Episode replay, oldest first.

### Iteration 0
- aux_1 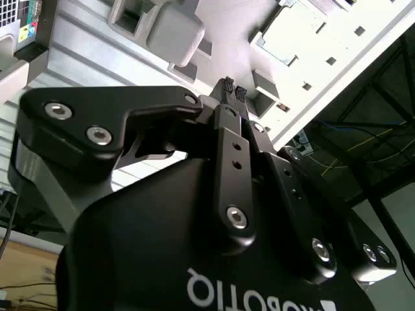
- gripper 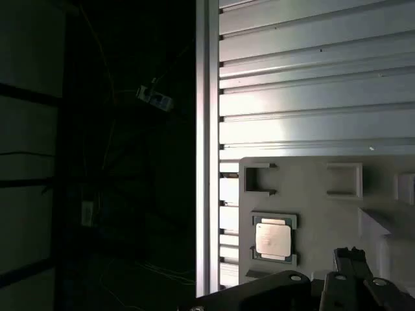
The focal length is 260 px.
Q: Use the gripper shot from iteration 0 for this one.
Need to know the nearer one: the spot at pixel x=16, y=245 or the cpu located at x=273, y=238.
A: The cpu located at x=273, y=238 is closer.
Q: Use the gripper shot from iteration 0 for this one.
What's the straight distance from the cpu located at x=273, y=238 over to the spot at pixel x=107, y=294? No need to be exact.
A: Straight line: 6 ft.

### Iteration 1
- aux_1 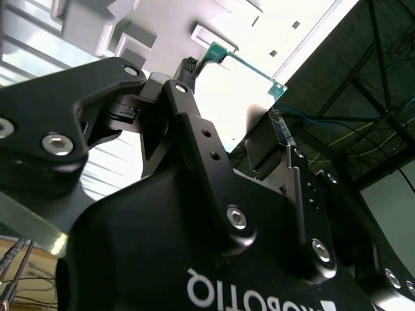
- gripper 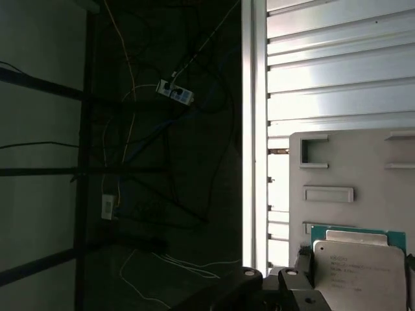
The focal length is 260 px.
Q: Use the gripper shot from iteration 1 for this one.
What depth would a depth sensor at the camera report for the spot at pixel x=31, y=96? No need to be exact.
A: The camera is 4 ft from the spot at pixel x=31, y=96.
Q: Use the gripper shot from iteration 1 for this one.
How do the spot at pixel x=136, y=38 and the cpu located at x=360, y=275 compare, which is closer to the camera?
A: The cpu located at x=360, y=275 is the nearer one.
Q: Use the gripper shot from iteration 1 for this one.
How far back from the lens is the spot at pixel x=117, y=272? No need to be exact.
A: About 5 ft.
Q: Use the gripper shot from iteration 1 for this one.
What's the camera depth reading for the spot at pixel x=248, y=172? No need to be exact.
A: Roughly 1 ft.
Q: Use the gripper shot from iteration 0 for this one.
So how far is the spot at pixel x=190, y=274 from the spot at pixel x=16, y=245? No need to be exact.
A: Just about 4 ft.
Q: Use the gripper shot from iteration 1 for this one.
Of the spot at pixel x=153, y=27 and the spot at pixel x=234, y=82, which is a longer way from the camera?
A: The spot at pixel x=153, y=27 lies farther out.
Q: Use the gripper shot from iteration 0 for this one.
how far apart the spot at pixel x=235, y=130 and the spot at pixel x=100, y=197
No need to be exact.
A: ~5 ft
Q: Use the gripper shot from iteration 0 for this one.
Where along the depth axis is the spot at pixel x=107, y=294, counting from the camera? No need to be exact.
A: 5 ft from the camera.
